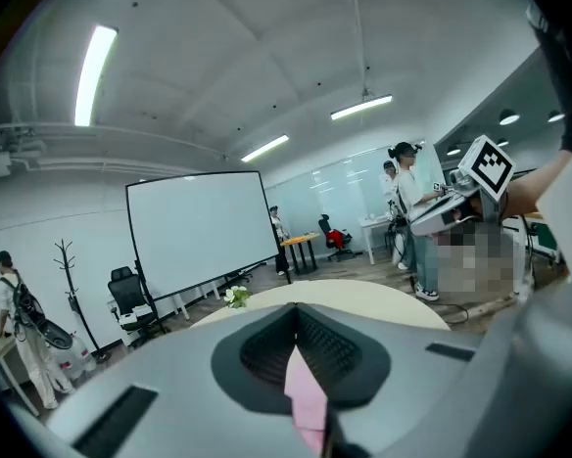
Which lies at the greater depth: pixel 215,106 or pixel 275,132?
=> pixel 275,132
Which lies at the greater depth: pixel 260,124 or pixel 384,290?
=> pixel 260,124
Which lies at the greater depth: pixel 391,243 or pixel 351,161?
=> pixel 351,161
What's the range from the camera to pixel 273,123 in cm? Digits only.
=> 309
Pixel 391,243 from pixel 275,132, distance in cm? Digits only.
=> 389
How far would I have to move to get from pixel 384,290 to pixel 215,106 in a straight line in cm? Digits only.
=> 352
